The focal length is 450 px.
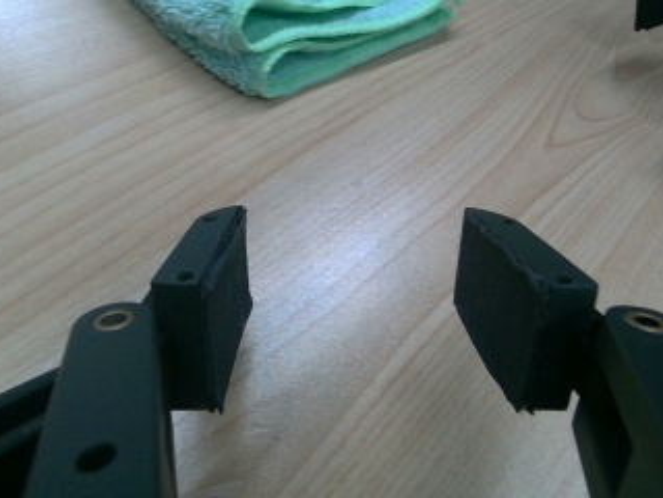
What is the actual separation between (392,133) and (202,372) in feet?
0.399

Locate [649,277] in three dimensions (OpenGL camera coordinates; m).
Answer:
(0.105, -0.009, -0.149)

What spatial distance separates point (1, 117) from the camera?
144 millimetres

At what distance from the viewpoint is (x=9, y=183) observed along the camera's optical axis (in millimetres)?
131

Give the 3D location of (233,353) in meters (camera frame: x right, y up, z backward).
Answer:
(-0.019, -0.021, -0.088)

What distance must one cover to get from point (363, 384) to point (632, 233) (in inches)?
4.51

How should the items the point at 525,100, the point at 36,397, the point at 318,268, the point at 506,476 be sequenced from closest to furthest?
the point at 36,397
the point at 506,476
the point at 318,268
the point at 525,100

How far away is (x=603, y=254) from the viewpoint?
0.496ft

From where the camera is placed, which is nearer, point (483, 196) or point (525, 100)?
point (483, 196)

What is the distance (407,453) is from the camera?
0.107 metres

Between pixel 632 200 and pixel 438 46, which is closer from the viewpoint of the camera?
pixel 632 200

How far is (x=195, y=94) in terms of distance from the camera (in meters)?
0.164

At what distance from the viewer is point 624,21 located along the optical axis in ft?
0.813

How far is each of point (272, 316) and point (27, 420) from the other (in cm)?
6.4

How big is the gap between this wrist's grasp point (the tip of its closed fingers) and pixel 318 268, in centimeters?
2.7

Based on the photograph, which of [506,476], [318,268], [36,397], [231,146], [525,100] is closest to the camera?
[36,397]

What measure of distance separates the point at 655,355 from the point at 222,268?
6.7 cm

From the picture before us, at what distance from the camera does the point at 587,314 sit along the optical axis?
0.073m

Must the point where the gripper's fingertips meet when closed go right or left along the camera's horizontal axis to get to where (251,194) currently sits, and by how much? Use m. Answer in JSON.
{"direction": "left", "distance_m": 0.029}

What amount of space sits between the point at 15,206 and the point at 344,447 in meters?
0.113

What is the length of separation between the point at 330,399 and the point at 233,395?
2.4 cm

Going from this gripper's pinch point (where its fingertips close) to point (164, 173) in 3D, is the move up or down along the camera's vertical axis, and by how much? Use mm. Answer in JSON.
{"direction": "up", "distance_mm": 19}

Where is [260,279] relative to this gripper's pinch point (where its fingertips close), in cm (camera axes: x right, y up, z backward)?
(-2.3, -1.3, -1.9)

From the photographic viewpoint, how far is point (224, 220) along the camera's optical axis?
0.090 metres

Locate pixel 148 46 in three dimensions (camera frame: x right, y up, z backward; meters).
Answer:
(-0.072, 0.079, -0.175)

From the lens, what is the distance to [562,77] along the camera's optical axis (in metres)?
0.207
